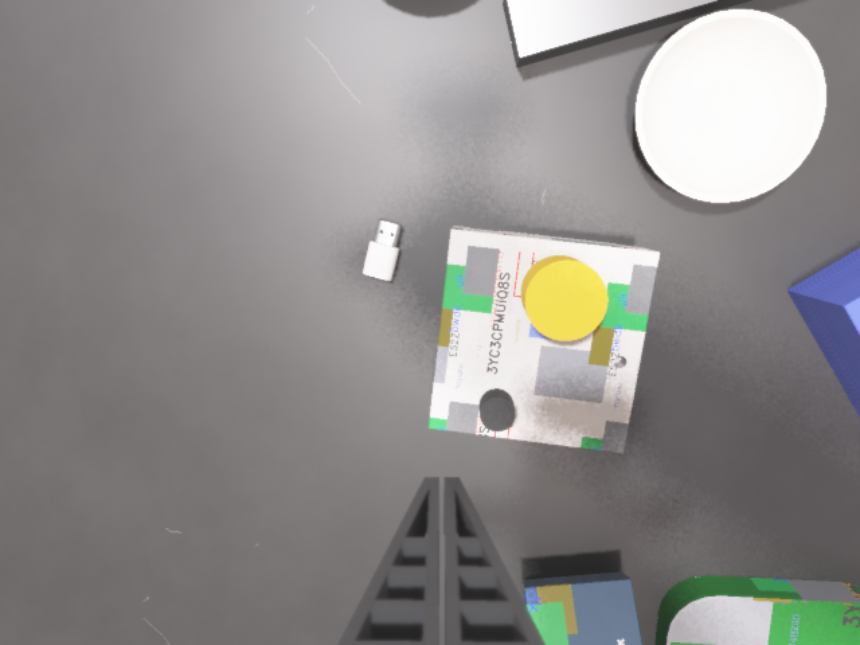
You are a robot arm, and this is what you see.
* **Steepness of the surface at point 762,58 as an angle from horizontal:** 42°
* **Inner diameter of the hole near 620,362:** 0.2 inches
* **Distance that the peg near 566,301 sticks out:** 1.0 inches
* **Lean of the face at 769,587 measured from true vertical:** 0°
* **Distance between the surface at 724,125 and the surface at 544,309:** 5.4 inches
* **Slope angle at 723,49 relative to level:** 39°
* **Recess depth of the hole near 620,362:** 0.4 inches
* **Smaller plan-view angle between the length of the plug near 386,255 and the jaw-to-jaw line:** 75°
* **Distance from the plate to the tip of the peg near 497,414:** 0.5 inches
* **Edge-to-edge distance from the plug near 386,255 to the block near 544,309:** 1.0 inches
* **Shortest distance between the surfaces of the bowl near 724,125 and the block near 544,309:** 1.2 inches
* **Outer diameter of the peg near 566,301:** 1.3 inches
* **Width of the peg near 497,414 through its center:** 0.6 inches
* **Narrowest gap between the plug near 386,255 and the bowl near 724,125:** 4.7 inches
